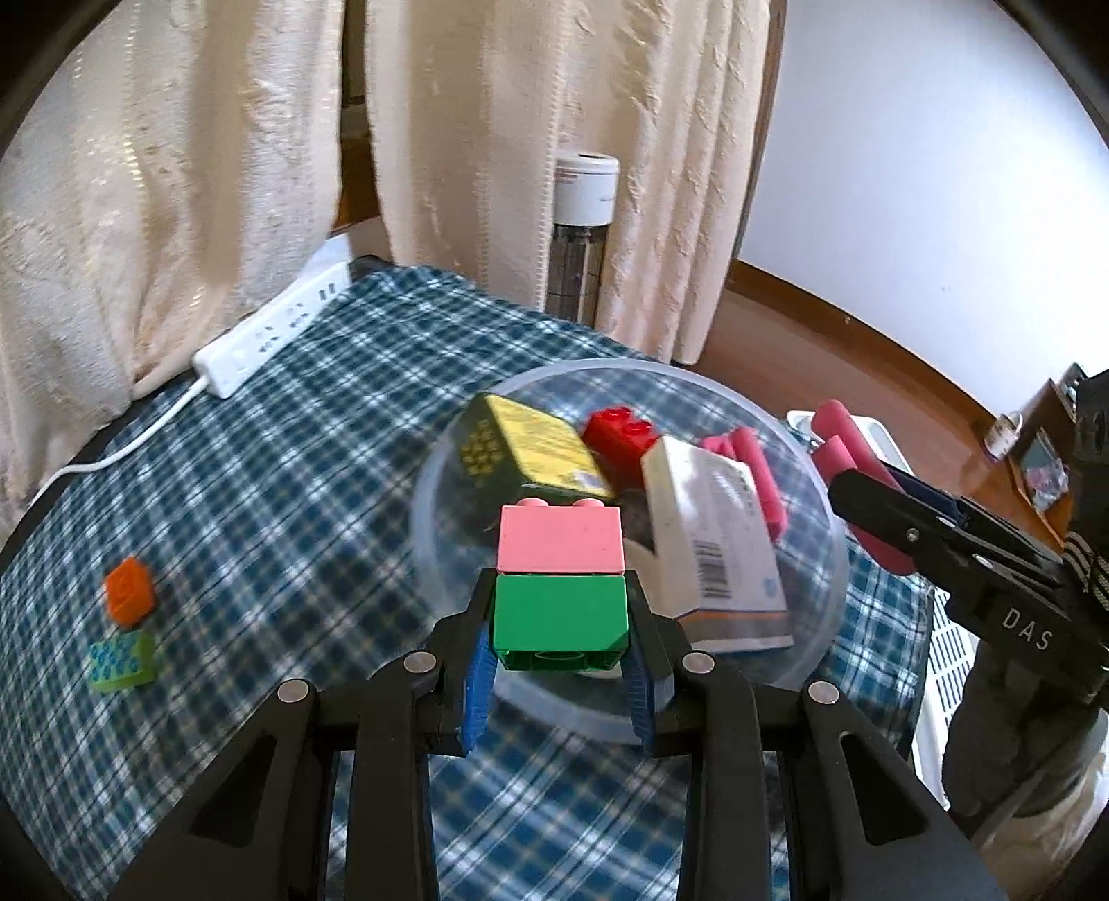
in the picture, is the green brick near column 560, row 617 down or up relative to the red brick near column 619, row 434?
Down.
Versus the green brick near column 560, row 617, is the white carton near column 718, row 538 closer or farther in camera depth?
Farther.
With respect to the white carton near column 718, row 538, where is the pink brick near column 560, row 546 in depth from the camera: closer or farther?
Closer.
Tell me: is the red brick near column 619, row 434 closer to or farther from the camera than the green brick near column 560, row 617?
Farther.
